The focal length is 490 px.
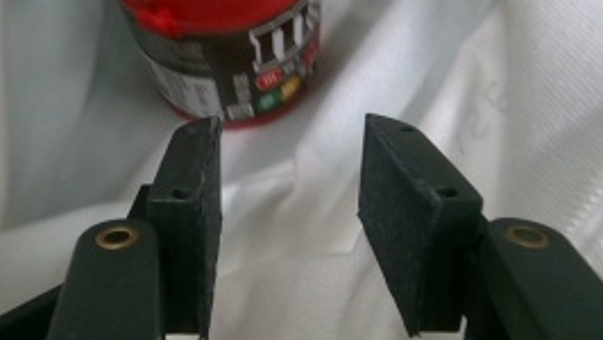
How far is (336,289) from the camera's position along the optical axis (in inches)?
5.74

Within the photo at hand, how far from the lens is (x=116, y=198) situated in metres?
0.165

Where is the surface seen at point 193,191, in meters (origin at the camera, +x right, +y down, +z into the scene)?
(-0.017, 0.003, 0.074)

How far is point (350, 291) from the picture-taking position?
145 mm

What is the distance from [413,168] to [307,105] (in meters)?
0.100

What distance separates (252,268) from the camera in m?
0.151

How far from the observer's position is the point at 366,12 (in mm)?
197

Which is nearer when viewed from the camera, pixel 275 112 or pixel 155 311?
pixel 155 311

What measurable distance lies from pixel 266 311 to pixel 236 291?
0.035 ft

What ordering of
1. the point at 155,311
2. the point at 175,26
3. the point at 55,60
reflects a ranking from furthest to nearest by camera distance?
1. the point at 55,60
2. the point at 175,26
3. the point at 155,311

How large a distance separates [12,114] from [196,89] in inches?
2.54

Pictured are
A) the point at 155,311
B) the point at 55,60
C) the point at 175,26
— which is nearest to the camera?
the point at 155,311

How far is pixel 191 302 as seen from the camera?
0.078 meters

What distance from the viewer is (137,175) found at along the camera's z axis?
16.9 centimetres

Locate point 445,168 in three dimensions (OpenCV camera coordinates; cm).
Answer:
(2.3, 0.0, 8.3)

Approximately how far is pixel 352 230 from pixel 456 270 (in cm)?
7.3

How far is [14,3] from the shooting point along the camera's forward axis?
0.154 metres

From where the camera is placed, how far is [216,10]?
0.118 metres

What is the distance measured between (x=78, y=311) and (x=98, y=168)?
0.125 meters

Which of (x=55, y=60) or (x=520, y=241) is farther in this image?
(x=55, y=60)

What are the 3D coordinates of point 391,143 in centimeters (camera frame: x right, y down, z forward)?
(1.6, -0.5, 9.1)

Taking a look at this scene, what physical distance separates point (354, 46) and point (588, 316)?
0.145 m

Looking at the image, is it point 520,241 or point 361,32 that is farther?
point 361,32
